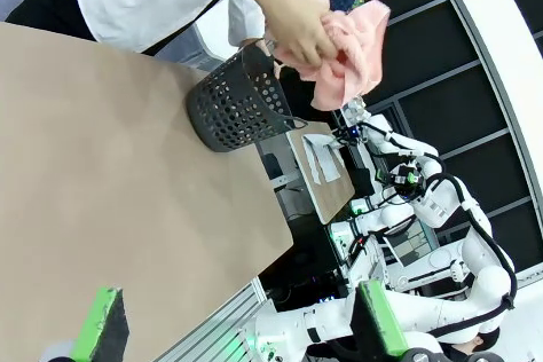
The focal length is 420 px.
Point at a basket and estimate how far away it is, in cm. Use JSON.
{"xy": [238, 110], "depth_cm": 94.3}
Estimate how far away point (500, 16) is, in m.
3.543
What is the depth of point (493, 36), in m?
3.614
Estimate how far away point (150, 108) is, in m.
0.874
